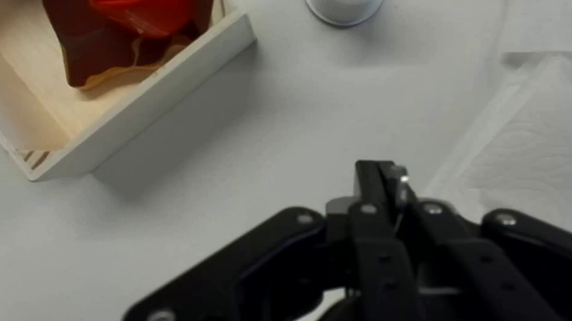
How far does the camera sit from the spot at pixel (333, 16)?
I'd say 10.1in.

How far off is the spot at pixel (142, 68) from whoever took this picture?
I'd estimate 10.1in.

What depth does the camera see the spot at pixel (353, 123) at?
10.6in.

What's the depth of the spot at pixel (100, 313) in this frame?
That's 11.0in.

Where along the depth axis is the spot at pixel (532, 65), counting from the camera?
10.0in.

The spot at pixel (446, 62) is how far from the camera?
I'd say 10.5in.

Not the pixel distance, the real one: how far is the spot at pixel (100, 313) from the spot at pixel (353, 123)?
Looks like 7.6in.

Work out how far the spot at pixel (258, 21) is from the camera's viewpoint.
The depth is 10.5in.

